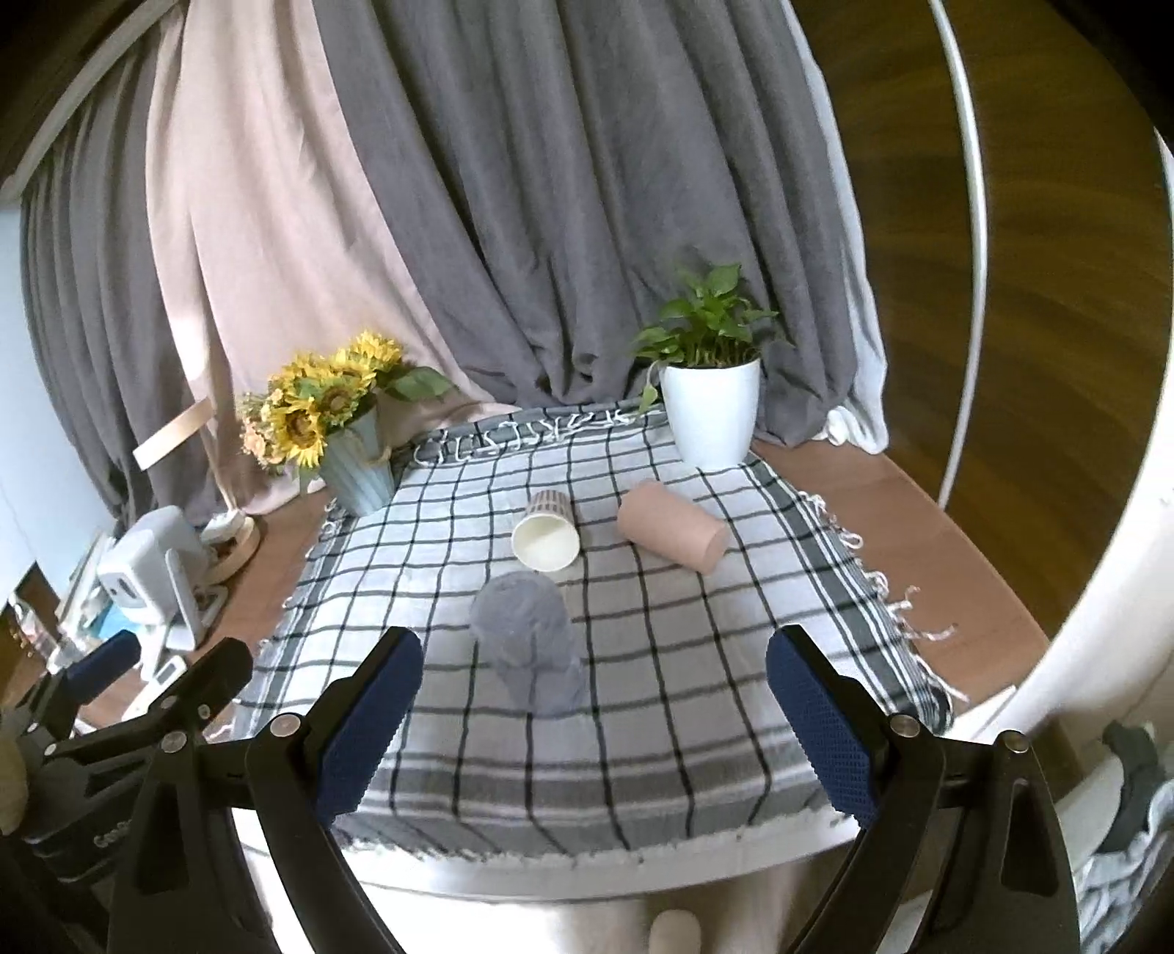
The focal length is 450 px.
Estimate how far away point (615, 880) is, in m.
0.29
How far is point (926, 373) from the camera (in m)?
0.44
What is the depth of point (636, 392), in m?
0.74
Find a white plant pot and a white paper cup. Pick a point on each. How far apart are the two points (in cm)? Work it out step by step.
White plant pot: pixel (711, 405), depth ≈ 54.7 cm
White paper cup: pixel (544, 538), depth ≈ 48.1 cm
Difference in the image plane ≈ 25.7 cm
Depth difference = 54.7 - 48.1 = 6.6 cm
Total distance = sqrt(difference in the image plane^2 + depth difference^2) = sqrt(25.7^2 + 6.6^2) = 26.5 cm
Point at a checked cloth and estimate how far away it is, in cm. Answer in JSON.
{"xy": [679, 746], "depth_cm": 30.5}
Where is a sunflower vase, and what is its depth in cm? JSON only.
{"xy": [356, 472], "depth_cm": 62.0}
